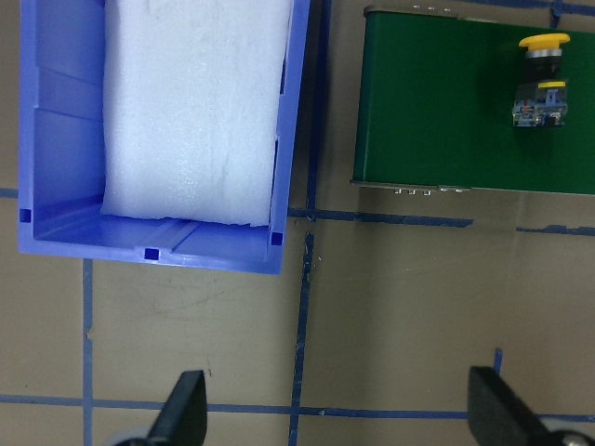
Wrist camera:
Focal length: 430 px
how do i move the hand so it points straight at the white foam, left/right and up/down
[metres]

Left by 0.115 m and up by 0.180 m.

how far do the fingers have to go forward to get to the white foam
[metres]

Roughly 0.274 m.

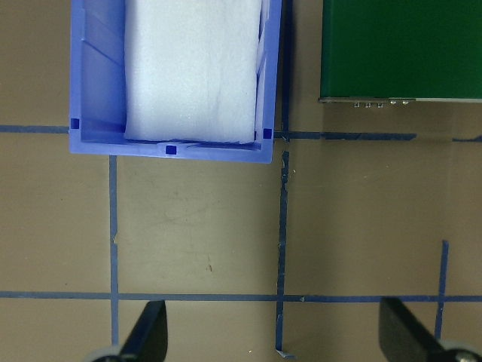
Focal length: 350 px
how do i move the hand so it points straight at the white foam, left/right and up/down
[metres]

Left by 0.080 m and up by 0.192 m.

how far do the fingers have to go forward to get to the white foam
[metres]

Roughly 0.303 m.

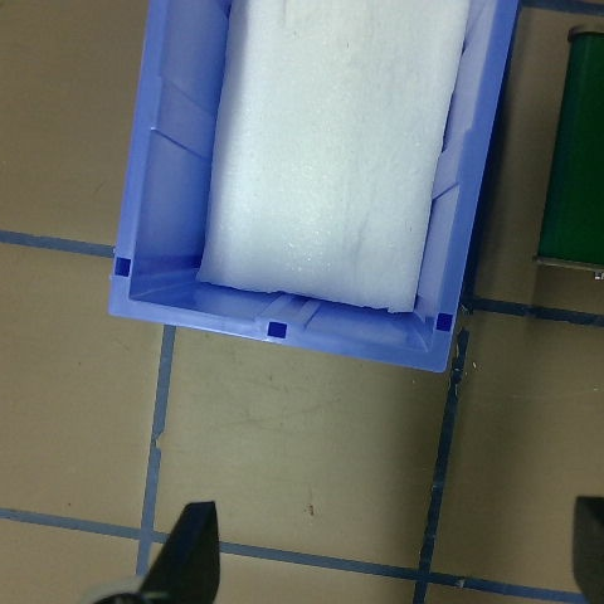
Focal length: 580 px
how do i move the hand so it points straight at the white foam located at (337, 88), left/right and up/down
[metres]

Left by 0.021 m and up by 0.184 m.

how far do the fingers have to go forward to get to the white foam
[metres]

Roughly 0.292 m.

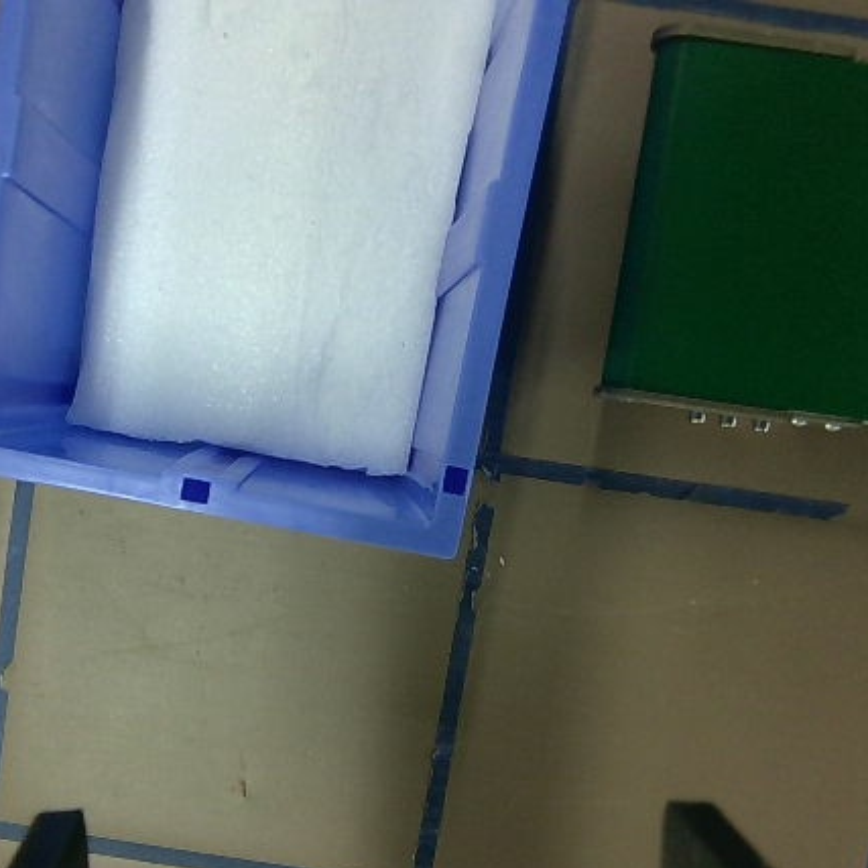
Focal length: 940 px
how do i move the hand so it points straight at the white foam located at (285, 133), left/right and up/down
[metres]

Left by 0.019 m and up by 0.193 m.

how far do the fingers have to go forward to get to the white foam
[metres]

Roughly 0.307 m.

